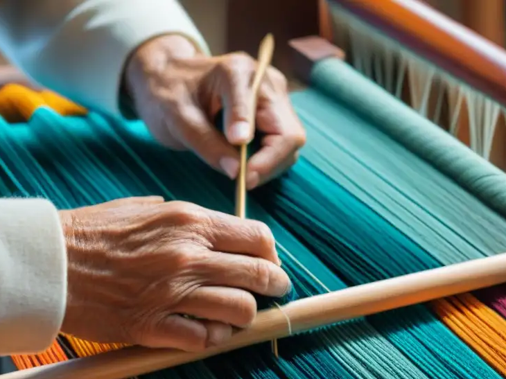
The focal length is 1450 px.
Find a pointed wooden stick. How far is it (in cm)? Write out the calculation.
Position in the image: (253, 102)
Endpoints: (236, 215), (269, 33)
Size in the image = sqrt((269 - 236)^2 + (215 - 33)^2) = 185 px
True size: about 13.0 cm
Depth = focal length * true size / size in the image = 1450 * 13.0 / 185 = 101.9 cm
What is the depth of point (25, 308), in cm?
78.6
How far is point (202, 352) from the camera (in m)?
0.840
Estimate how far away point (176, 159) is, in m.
1.033
